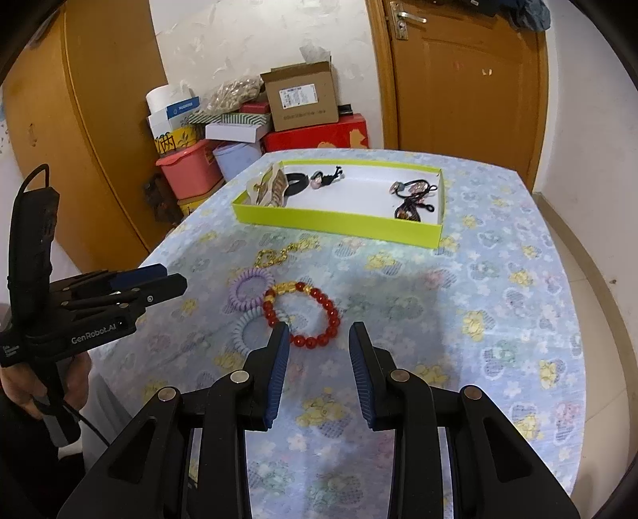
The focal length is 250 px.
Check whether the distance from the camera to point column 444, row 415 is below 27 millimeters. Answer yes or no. No.
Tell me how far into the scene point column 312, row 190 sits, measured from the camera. 379 millimeters.
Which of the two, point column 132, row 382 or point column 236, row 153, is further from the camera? Point column 236, row 153.
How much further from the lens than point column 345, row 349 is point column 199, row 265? 108 millimeters.
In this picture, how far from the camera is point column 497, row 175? 349 millimeters.
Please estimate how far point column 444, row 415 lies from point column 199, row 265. 311 millimeters.
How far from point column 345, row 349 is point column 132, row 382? 226 millimeters.
